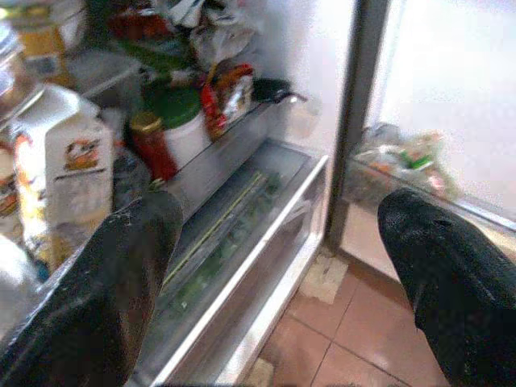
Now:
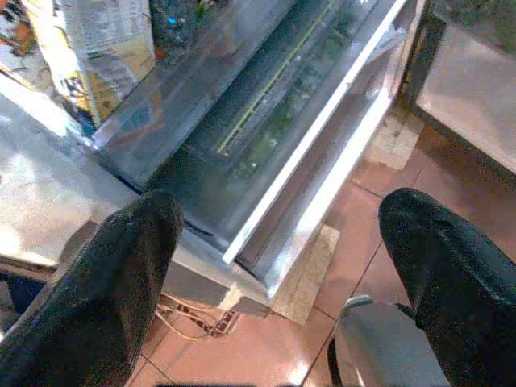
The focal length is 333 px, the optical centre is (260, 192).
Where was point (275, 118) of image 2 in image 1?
[208, 263]
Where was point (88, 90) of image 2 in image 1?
[51, 247]
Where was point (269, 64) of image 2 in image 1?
[207, 219]
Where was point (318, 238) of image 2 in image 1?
[252, 371]
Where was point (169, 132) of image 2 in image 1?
hidden
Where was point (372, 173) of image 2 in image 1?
[306, 306]
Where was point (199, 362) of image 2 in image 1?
out of view
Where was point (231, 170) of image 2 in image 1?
[165, 309]
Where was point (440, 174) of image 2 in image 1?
[364, 310]
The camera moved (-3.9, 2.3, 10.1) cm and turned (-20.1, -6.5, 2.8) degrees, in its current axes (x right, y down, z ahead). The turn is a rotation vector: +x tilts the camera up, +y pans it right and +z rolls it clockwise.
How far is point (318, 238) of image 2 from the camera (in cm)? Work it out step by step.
Match in image 1: (252, 371)
Lens distortion: small
Without the rotation = (252, 371) rotated by (20.1, 6.5, -2.8) degrees = (294, 239)
Shift in x = 294 − 318 = -24 px
Pixels from centre = 294 − 260 = 34 px
Depth = (focal length × move right − pixels from centre × move ahead) / shift = (333 × (-3.9) − 34 × 10.1) / (-24) = (-1298.7 − 343.4) / (-24) = -1642.1 / (-24) = 68.4 cm
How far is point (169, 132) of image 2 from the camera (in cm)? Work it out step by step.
Match in image 1: hidden, so can't triangulate
Estimated depth ≈ 35.5 cm
